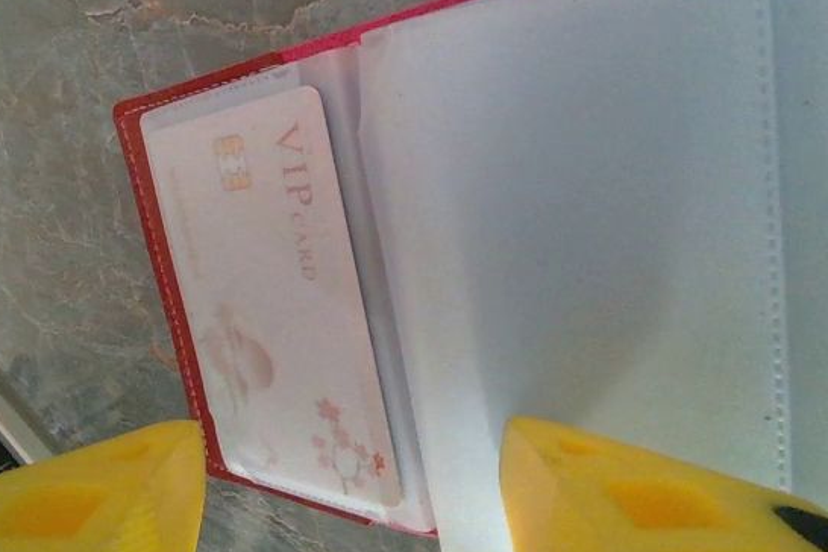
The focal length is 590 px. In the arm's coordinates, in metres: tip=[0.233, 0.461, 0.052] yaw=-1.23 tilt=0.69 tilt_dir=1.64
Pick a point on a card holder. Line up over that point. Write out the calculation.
Card holder: at (572, 152)
Going straight down, the gripper lands at: (426, 385)
Error right in the image ≈ 0.022 m
Error up in the image ≈ 0.046 m
Image right, in the arm's axes = (cos(yaw), sin(yaw)) = (cos(-1.23), sin(-1.23)) = (0.334, -0.942)
Image up, in the arm's axes = (-sin(yaw), cos(yaw)) = (0.942, 0.334)
Move = error right × image right + error up × image up = 0.022 × (0.334, -0.942) + 0.046 × (0.942, 0.334) = (0.051, -0.005) m
Goal = tip + move = (0.233, 0.461) + (0.051, -0.005) = (0.284, 0.456) m
Length of the move = √(0.051² + (-0.005)²) = 0.051 m
Lined up before moving (within 0.02 m)? 0.051 ≥ 0.02, so no
